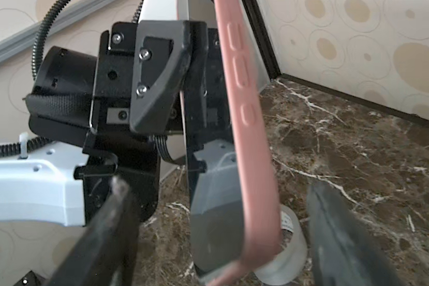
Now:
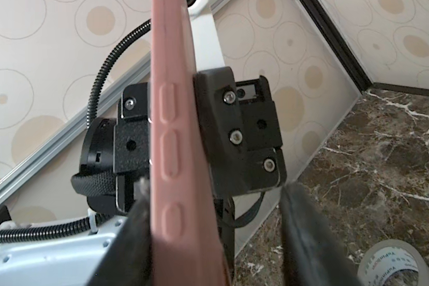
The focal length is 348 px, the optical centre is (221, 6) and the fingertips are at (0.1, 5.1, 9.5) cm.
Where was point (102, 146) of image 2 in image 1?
[59, 73]
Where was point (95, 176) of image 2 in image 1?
[58, 97]
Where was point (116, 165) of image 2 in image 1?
[95, 90]
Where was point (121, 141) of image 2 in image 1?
[103, 70]
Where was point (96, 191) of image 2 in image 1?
[58, 111]
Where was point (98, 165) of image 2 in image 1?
[53, 89]
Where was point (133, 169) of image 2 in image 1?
[111, 96]
